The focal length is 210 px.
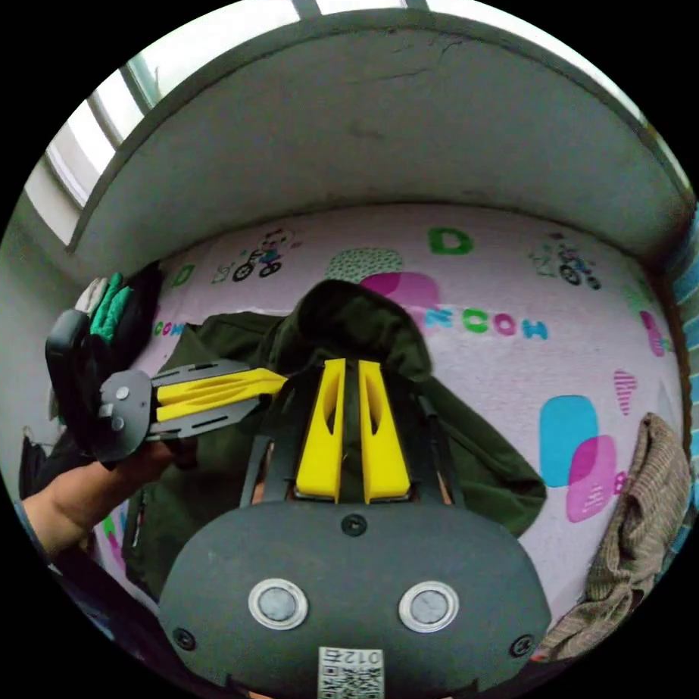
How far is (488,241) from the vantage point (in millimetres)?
266

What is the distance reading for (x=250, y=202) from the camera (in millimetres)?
353

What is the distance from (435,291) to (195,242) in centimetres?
59.6

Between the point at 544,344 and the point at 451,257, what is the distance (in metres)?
0.17

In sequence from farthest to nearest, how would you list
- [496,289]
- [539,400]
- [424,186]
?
[424,186], [496,289], [539,400]

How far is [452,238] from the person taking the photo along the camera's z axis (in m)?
0.28

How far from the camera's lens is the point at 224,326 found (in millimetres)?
262

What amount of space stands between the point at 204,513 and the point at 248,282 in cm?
33.7

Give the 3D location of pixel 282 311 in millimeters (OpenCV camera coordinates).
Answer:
(-92, -52, 279)

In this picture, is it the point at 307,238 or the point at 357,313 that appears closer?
the point at 357,313

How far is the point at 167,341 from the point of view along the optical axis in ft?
1.05

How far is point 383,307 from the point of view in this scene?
198 millimetres

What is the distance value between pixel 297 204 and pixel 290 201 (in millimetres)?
15

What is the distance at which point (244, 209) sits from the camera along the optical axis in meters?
0.37

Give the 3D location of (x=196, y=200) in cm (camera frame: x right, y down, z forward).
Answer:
(-33.5, -32.8, 32.2)

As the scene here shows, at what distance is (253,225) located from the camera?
0.41 meters

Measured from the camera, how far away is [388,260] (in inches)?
11.05

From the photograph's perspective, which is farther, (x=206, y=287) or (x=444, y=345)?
(x=206, y=287)

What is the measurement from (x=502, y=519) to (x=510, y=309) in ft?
0.75

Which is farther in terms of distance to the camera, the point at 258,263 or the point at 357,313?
the point at 258,263

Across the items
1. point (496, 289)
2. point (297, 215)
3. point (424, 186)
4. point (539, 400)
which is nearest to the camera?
point (539, 400)

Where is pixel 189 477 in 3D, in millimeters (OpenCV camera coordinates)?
(-184, 143, 172)

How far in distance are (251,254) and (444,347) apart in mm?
370
